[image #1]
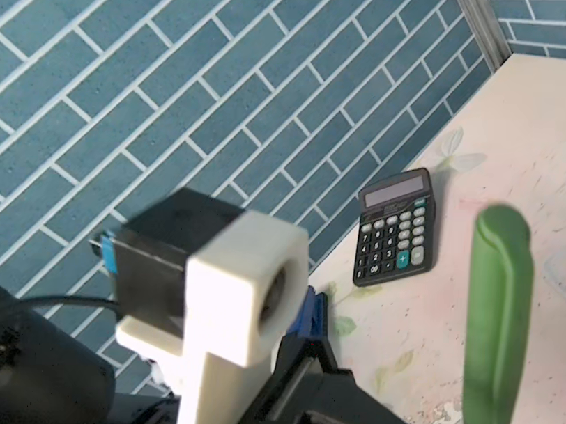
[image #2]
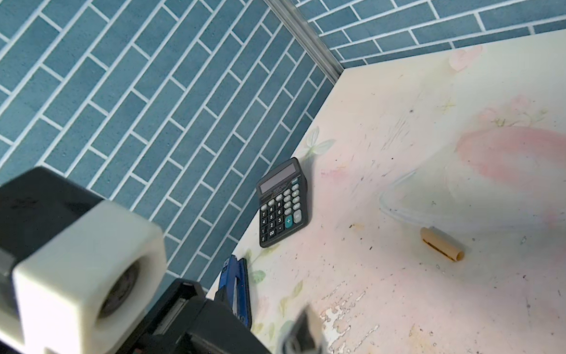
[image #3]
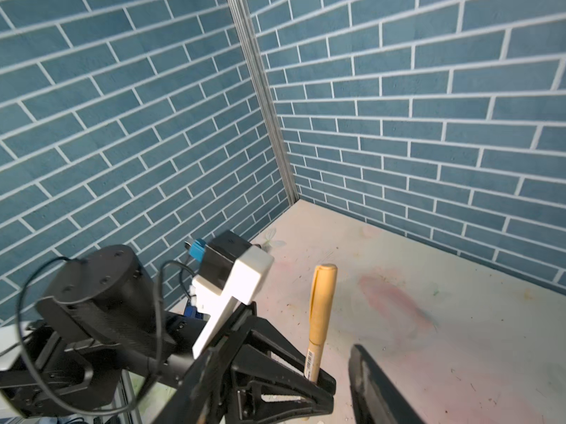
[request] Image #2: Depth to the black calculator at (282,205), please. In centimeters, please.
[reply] About 62.7 centimetres from the camera.
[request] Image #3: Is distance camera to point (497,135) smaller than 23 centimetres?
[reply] no
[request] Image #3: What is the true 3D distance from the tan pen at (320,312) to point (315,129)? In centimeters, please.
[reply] I get 60.9 centimetres.
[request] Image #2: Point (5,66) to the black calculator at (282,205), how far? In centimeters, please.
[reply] About 49.6 centimetres apart.
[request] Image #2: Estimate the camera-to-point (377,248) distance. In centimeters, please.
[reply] Estimated at 44.0 centimetres.
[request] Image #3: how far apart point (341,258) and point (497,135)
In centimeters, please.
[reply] roughly 39.4 centimetres
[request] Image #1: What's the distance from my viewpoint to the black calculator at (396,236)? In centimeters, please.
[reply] That's 60.8 centimetres.
